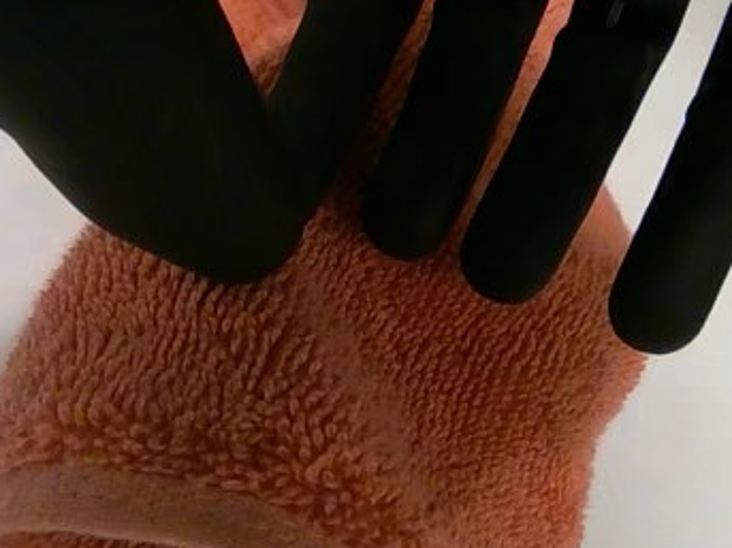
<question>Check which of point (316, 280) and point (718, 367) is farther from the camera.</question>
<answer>Point (718, 367) sits farther back.</answer>
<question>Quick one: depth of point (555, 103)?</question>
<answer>Its depth is about 13 centimetres.</answer>
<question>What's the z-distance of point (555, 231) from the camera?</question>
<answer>Somewhere near 13 centimetres.</answer>
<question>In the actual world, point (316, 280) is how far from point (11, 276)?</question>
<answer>8 centimetres</answer>
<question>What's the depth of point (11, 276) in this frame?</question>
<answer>I'd say 18 centimetres.</answer>
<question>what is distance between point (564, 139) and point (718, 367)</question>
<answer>My estimate is 18 centimetres.</answer>
